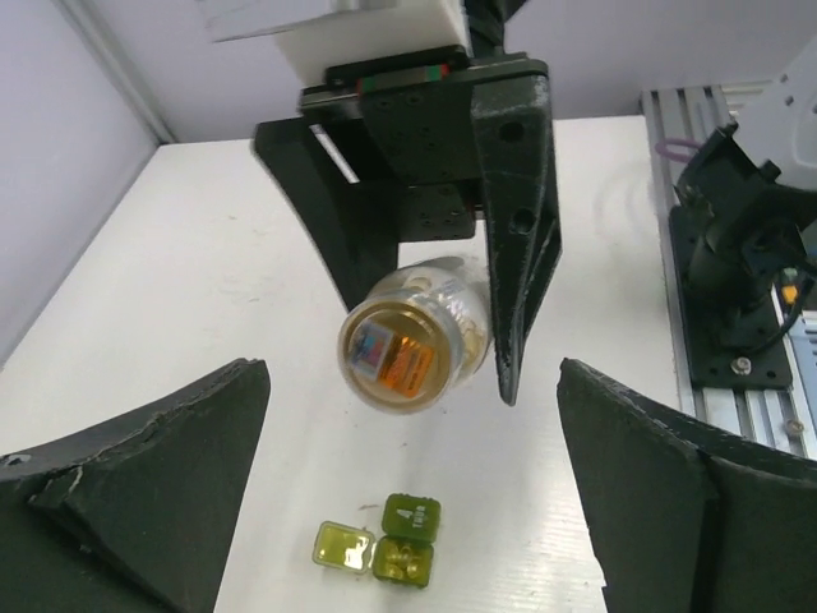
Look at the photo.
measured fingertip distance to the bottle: 1.2 cm
